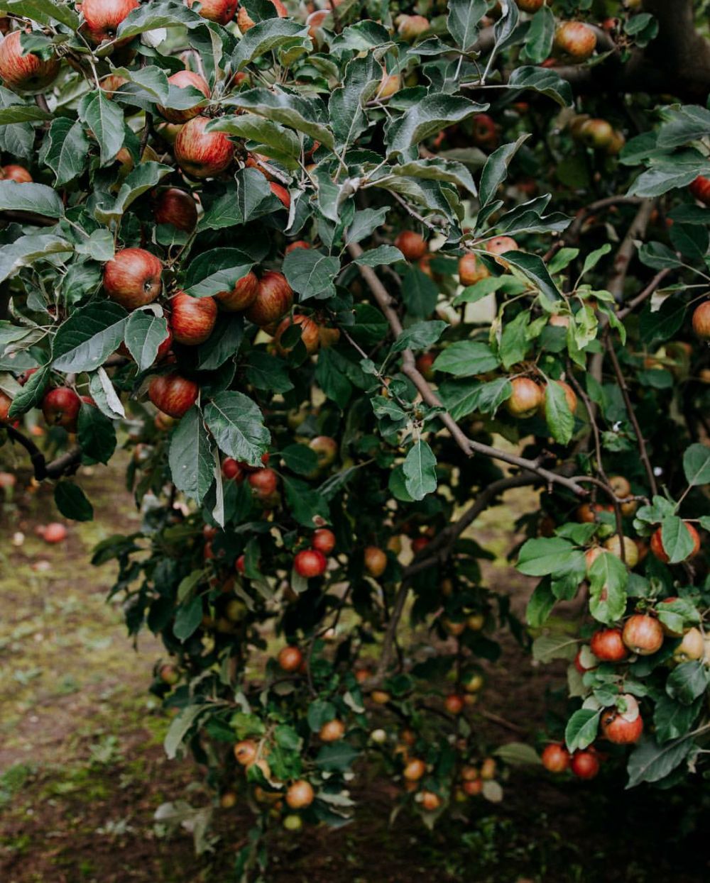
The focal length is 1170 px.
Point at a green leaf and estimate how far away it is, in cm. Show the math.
Position in the image: (428, 120)
Edge pixels: (385, 140), (487, 104)
Apparent size = sqrt((487 - 385)^2 + (140 - 104)^2) = 108 px
True size: about 11.1 cm
Depth = focal length * true size / apparent size = 1170 * 11.1 / 108 = 120.2 cm
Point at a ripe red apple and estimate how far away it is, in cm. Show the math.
Position in the image: (202, 150)
Edge pixels: (181, 128), (224, 169)
Apparent size = sqrt((224 - 181)^2 + (169 - 128)^2) = 59 px
True size: about 6.3 cm
Depth = focal length * true size / apparent size = 1170 * 6.3 / 59 = 124.9 cm
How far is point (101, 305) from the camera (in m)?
1.190
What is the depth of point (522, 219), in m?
1.338
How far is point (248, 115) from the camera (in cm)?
113.5
